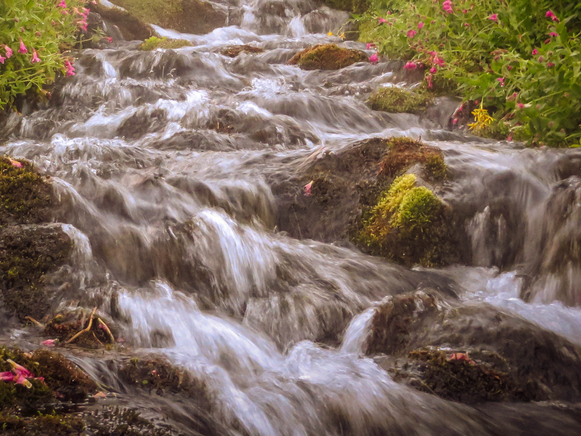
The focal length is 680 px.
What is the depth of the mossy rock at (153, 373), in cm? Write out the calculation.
Edges: (123, 364), (198, 388)
Real span ≈ 33.9 cm
Span in pixels = √((198 - 123)² + (388 - 364)²) = 79 px
Distance = focal length × real span / span in pixels = 680 × 33.9 / 79 = 291.8 cm
